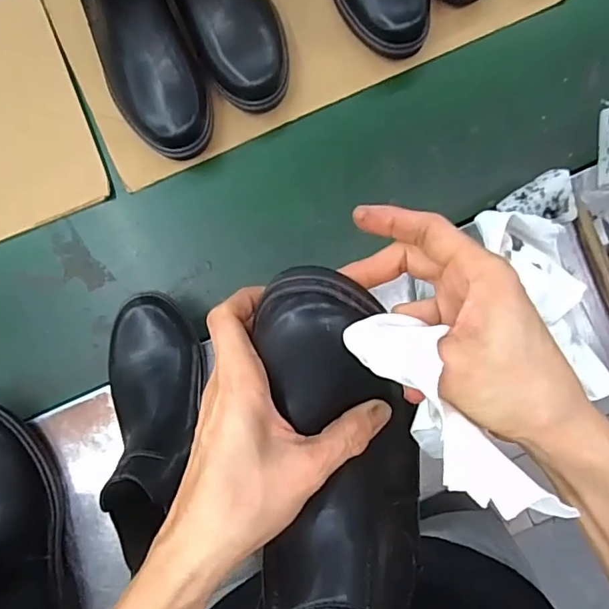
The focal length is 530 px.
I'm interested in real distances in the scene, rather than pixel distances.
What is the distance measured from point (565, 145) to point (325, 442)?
1.527ft

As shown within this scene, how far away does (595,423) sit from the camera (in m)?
0.226

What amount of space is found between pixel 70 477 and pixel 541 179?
1.754 ft

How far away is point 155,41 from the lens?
50.6cm

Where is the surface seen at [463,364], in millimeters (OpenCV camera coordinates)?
(67, 25, 221)

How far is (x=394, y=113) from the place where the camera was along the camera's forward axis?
22.41 inches

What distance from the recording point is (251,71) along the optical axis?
1.742 ft

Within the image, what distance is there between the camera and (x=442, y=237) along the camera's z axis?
253 millimetres

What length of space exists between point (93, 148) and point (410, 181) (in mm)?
338

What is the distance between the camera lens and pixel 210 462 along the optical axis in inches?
9.76

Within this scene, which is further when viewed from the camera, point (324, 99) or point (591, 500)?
point (324, 99)

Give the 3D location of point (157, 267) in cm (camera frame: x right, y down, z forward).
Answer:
(-15.4, -3.9, 55.8)

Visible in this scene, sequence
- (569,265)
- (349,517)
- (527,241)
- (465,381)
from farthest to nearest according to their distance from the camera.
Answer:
1. (569,265)
2. (527,241)
3. (349,517)
4. (465,381)

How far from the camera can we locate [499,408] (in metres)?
0.223

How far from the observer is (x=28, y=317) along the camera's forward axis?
55.9 centimetres

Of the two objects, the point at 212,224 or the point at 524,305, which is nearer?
the point at 524,305

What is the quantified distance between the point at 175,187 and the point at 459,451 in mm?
440

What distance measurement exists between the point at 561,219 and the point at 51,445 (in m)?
0.541

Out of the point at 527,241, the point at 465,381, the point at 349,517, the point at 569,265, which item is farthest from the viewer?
the point at 569,265

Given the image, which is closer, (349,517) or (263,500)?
(263,500)

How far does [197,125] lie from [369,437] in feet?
1.274

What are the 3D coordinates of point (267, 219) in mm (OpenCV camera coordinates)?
(-39, -91, 566)

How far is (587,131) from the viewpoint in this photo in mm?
552
